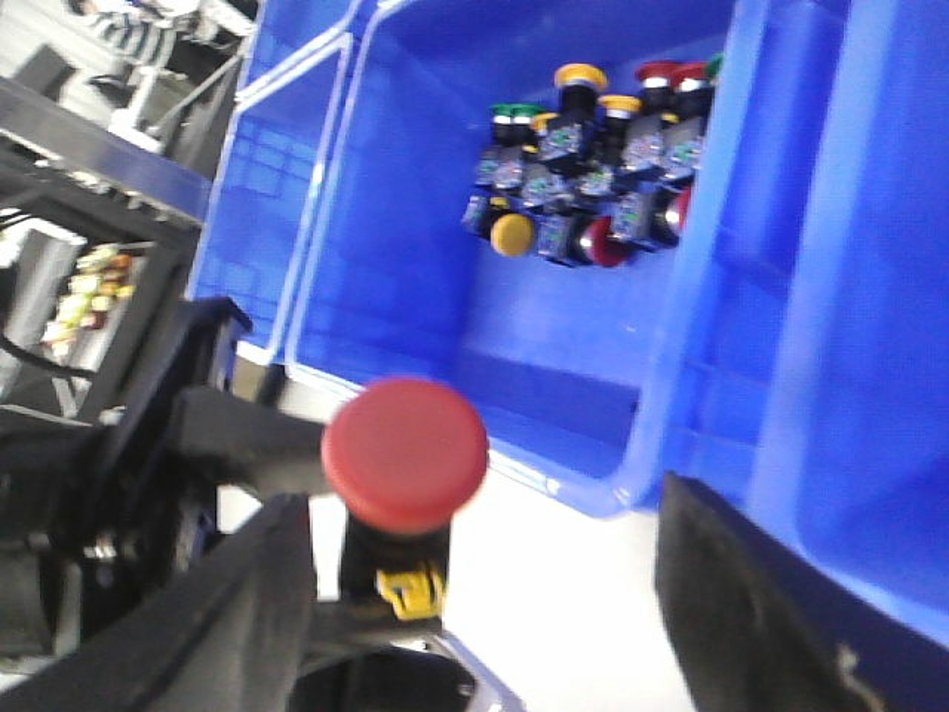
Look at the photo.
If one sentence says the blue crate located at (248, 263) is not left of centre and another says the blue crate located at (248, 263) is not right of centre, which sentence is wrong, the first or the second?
the first
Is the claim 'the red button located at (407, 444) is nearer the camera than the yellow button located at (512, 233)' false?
no
